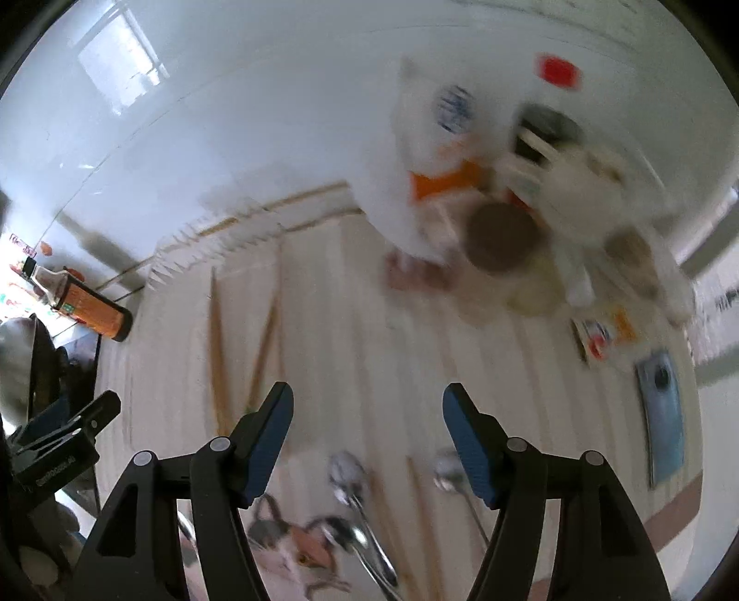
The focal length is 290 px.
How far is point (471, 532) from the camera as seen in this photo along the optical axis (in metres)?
0.191

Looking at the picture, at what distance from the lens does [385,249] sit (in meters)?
0.316

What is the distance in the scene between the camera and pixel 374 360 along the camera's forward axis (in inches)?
10.70

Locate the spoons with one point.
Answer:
(356, 499)

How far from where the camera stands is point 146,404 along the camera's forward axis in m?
0.302

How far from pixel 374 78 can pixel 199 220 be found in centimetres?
27.6

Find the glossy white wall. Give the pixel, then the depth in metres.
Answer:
(194,153), 0.227 metres

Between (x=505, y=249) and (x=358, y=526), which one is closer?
(x=505, y=249)

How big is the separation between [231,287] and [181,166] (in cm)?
17.0

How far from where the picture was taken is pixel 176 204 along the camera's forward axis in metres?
0.282

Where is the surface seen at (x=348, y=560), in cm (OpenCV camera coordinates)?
(-1.9, 23.3, 19.8)

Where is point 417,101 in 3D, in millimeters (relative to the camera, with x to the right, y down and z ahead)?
(37, -163, 172)

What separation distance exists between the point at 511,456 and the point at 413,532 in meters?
0.208

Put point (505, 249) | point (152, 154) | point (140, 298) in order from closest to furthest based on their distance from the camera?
point (505, 249), point (152, 154), point (140, 298)

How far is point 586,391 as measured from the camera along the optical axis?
217 millimetres

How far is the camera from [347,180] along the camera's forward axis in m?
0.310

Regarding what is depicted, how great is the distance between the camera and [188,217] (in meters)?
0.306

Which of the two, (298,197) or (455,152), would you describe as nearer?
(455,152)

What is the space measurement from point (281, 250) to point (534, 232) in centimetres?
28.7
